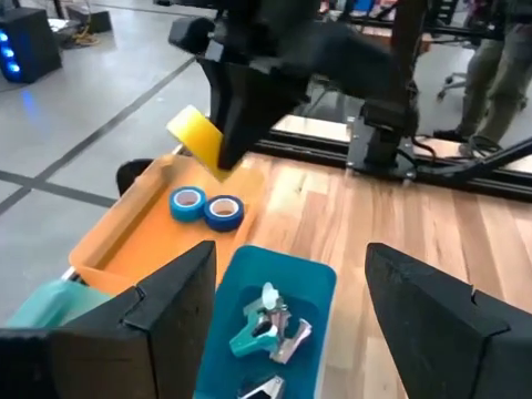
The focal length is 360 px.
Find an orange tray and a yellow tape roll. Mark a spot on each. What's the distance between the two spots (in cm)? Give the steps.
Orange tray: at (139, 238), depth ≈ 54.4 cm
Yellow tape roll: at (190, 126), depth ≈ 25.3 cm
Difference in the image plane ≈ 17.3 cm
Depth difference = 54.4 − 25.3 = 29.1 cm
Straight-line distance = √(difference in the image plane² + depth difference²) = √(17.3² + 29.1²) = 33.9 cm
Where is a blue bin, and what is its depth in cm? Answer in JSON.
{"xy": [304, 278], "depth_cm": 45.5}
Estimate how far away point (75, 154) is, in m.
2.223
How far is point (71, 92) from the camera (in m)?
2.908
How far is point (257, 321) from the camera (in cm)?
41.9
